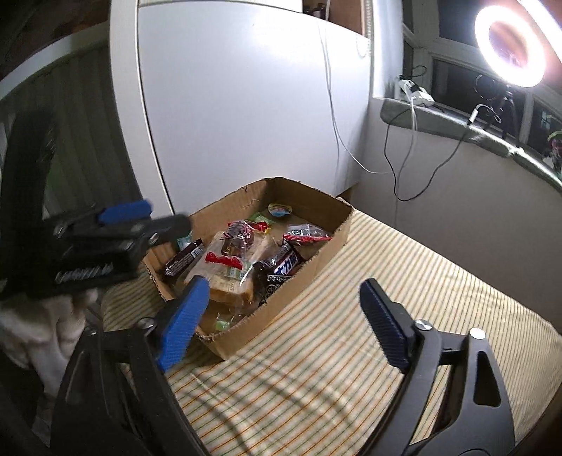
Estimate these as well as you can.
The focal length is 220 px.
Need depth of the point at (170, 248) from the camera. Maybe 27.2 centimeters.
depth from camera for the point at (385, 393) Maybe 15.1 centimeters.
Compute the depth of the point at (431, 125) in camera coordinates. I'd say 45.8 centimeters.
